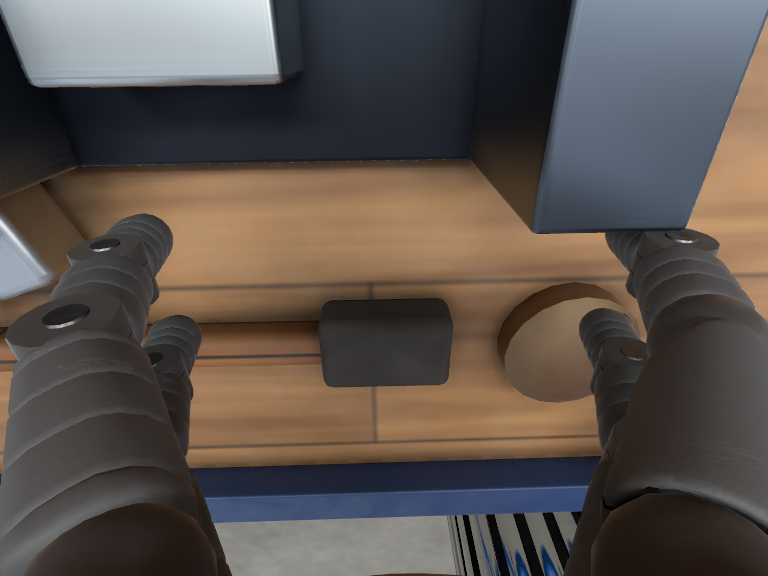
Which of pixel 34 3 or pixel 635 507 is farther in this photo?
pixel 34 3

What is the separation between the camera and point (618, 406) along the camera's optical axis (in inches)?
4.11

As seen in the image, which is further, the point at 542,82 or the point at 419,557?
the point at 419,557

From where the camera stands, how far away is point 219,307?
23.0cm

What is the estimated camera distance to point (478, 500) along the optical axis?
0.286 metres

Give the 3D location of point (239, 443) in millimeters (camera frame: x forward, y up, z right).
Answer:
(287, -109, -101)

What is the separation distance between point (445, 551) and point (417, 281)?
2.166 meters

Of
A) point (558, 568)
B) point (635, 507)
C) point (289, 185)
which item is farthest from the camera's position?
point (558, 568)

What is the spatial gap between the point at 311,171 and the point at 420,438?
19.6cm

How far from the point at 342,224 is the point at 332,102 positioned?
6.2 centimetres

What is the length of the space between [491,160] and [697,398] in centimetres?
10.0

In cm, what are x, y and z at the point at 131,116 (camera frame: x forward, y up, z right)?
(16.0, 6.7, -9.8)

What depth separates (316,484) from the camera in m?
0.285

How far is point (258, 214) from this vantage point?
20.3 centimetres

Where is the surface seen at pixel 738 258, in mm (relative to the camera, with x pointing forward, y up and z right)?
(222, 16, 192)

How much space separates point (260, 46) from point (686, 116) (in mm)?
105

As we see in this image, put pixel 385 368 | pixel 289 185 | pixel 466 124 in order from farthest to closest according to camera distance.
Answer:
pixel 385 368 → pixel 289 185 → pixel 466 124

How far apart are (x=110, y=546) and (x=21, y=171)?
0.509ft

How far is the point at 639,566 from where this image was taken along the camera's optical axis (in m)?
0.040

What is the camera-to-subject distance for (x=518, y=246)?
8.48 inches

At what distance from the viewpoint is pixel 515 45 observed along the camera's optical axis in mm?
111

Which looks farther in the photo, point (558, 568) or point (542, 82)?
point (558, 568)

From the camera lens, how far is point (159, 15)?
0.107 meters
